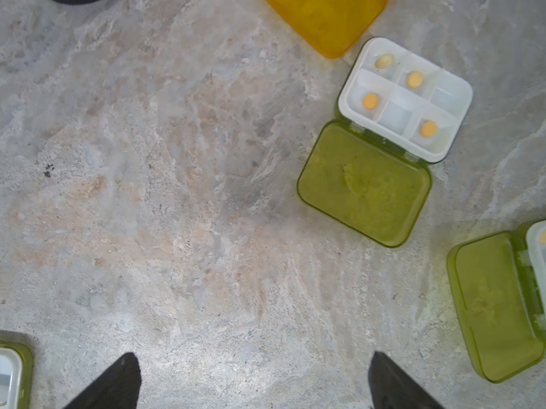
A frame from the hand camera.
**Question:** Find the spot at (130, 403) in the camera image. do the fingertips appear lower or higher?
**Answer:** Higher.

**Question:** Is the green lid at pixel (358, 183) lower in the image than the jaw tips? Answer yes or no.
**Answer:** No.

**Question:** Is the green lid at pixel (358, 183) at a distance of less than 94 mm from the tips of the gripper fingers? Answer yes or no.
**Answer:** No.

